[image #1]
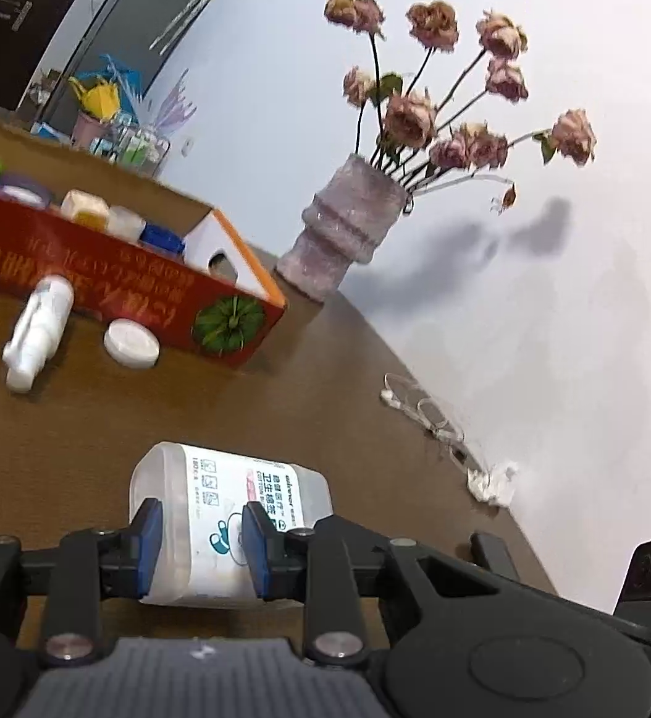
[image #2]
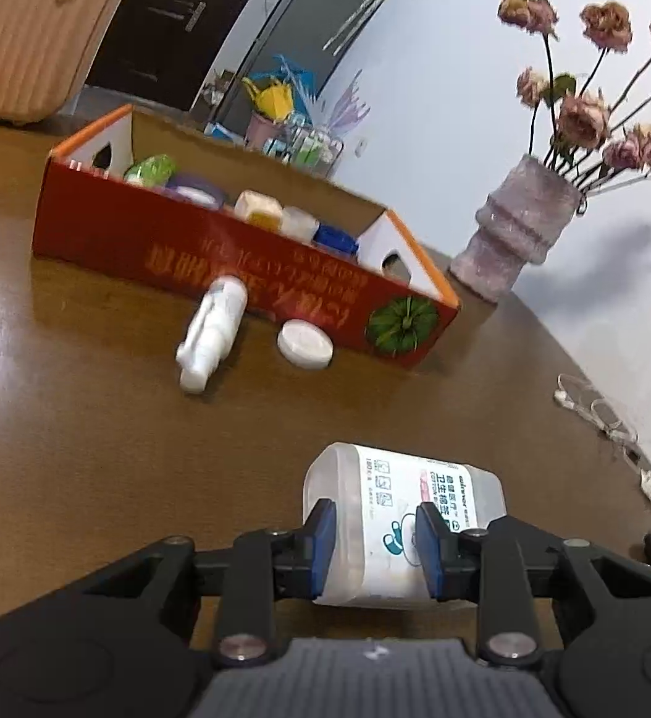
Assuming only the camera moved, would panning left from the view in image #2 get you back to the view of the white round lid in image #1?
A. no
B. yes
A
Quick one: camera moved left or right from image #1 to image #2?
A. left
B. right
A
